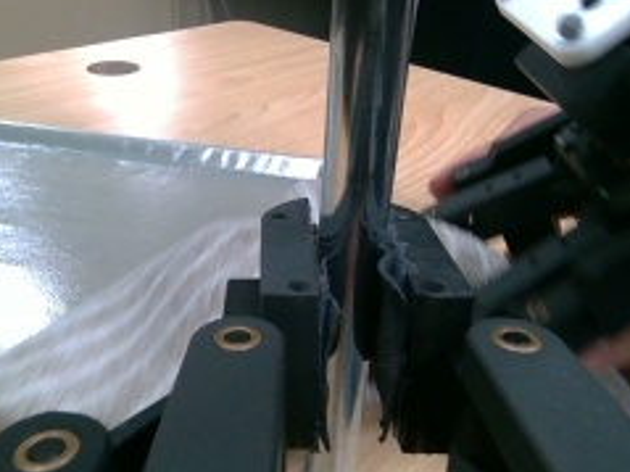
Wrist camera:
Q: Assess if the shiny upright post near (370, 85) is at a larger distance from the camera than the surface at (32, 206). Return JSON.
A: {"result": false}
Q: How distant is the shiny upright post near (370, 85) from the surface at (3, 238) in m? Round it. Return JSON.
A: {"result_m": 0.26}
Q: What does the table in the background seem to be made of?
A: It seems to be made of light-coloured wood or a wood-look laminate.
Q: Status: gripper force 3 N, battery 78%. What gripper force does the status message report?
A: The reported gripper force is 3 N.
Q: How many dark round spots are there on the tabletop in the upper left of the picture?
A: There is one dark round spot.
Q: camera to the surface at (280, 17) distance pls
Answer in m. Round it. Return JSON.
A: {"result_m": 1.46}
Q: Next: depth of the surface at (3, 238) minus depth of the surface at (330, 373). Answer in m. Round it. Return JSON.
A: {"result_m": 0.18}
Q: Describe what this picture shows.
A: A black gripper is closed around a shiny upright pole, with a silvery flat surface, some blurry whitish material and a light wood-look table behind it, and other black mechanical parts on the right.
